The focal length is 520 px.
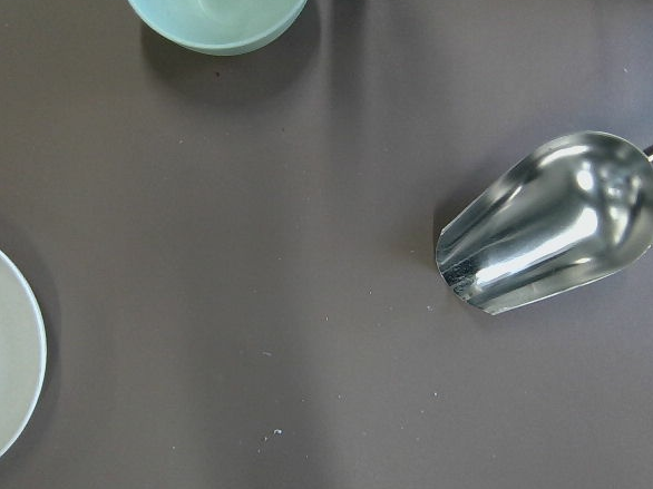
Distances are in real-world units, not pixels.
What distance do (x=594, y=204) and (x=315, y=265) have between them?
0.646 ft

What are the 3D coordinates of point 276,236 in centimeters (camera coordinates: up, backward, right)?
(0.6, -38.3, -3.7)

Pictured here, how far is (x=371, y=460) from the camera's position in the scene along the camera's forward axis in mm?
378

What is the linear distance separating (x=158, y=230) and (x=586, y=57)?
0.340 m

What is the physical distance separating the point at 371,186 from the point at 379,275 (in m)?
0.066

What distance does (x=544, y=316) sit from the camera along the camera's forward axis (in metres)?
0.375

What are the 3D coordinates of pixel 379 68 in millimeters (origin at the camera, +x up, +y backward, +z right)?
(131, -382, 39)

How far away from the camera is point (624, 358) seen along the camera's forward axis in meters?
0.373

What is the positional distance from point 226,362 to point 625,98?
35.0 centimetres

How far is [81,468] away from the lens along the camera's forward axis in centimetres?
38.4

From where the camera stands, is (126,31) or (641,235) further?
(126,31)

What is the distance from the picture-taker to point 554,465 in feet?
1.224

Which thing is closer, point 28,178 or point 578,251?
point 578,251

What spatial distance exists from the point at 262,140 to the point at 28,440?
0.939 feet

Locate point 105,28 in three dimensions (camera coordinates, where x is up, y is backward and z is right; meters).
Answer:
(0.165, -0.389, -0.169)

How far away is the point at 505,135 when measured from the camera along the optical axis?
0.379 metres

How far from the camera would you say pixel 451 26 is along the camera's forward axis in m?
0.381

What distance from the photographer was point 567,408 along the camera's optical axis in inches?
14.71

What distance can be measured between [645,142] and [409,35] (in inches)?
7.44

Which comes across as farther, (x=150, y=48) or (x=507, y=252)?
(x=150, y=48)

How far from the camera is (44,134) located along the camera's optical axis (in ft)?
1.279
